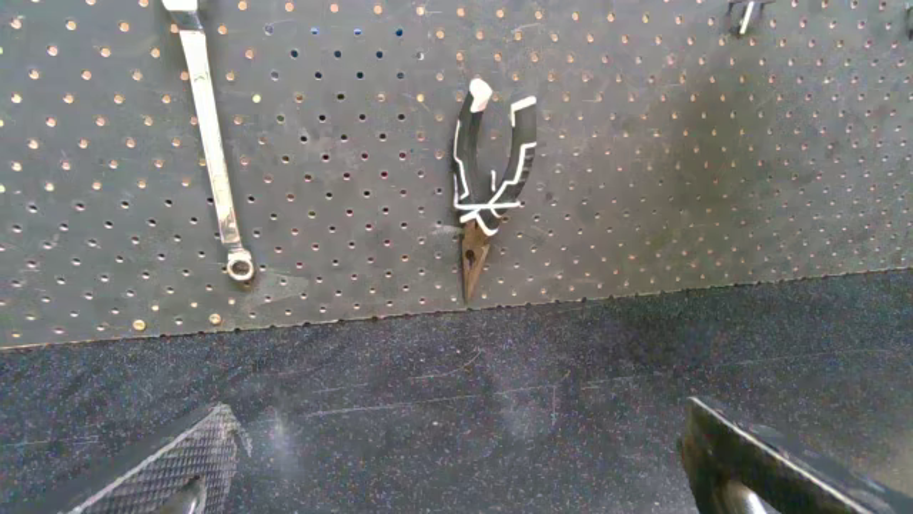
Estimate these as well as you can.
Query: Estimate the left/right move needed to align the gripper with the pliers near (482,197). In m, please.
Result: right: 0.010 m
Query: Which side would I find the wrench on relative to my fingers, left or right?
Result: left
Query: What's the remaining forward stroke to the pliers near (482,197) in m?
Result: approximately 0.254 m
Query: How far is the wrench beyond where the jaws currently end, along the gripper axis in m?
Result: approximately 0.206 m
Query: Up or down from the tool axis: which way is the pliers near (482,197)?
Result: down
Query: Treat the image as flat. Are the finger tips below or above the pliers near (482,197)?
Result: below
